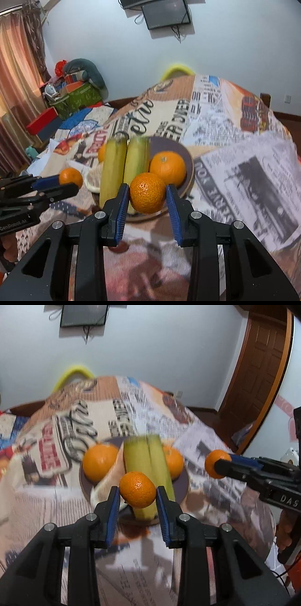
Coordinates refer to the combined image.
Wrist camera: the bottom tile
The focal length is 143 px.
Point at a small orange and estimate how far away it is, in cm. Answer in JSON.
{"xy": [137, 489], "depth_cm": 10.8}
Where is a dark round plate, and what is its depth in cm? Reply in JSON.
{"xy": [182, 488], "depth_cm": 23.3}
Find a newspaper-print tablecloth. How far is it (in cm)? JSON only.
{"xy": [46, 467], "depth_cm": 21.6}
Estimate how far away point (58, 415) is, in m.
0.399
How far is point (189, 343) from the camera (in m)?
1.193
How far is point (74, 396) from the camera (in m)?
0.466
